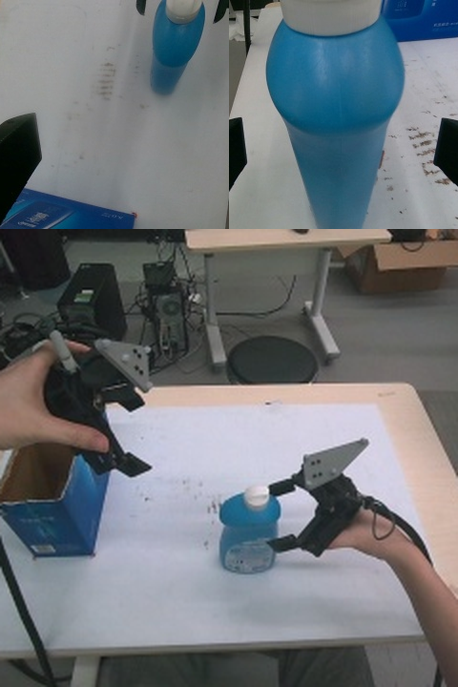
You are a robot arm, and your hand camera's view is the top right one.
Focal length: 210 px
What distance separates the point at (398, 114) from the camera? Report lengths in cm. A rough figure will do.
approx. 27 cm
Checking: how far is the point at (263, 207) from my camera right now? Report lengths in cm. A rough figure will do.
approx. 19 cm
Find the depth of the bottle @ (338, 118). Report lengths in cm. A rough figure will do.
approx. 6 cm
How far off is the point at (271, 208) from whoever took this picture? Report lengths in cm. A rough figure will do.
approx. 19 cm
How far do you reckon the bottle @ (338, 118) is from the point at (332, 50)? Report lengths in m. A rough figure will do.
approx. 0.02 m
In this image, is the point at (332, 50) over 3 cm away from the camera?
yep
